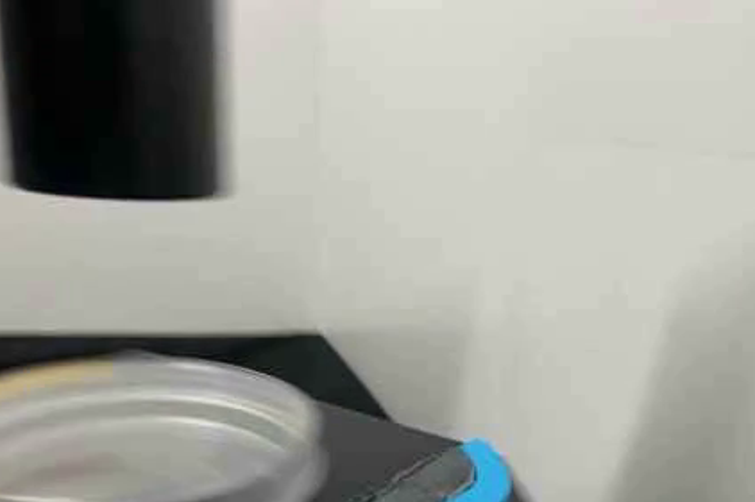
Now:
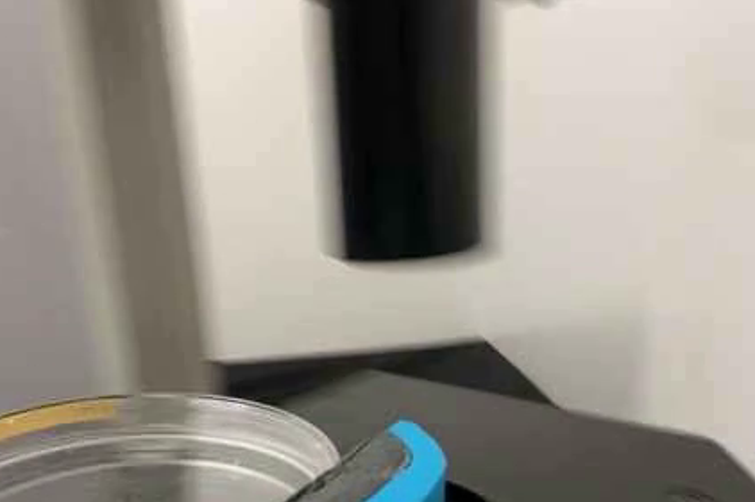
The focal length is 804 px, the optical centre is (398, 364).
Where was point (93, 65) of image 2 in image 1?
out of view
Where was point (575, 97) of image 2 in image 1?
[406, 82]
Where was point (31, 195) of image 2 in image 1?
out of view
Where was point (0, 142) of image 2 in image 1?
out of view
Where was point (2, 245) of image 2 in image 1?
out of view
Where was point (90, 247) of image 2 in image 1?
out of view
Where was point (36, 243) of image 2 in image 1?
out of view
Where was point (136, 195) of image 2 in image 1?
out of view
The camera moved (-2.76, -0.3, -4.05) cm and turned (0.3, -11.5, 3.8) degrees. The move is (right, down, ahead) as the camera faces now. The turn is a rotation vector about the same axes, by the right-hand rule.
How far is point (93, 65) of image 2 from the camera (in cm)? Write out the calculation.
Match in image 1: out of view, so can't triangulate
Depth by eye ≈ 27.4 cm
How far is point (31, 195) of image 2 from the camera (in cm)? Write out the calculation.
Match in image 1: out of view, so can't triangulate
Depth by eye ≈ 35.7 cm
